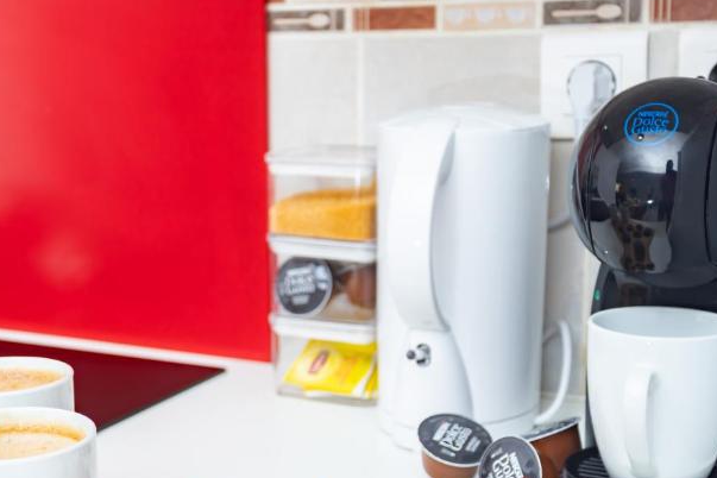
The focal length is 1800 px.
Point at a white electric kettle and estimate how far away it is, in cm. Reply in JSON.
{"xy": [461, 268], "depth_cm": 126.1}
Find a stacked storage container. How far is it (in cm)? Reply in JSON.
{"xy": [325, 271], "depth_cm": 137.5}
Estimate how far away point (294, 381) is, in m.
1.409
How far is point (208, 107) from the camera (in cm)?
150.8
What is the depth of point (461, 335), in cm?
127.2
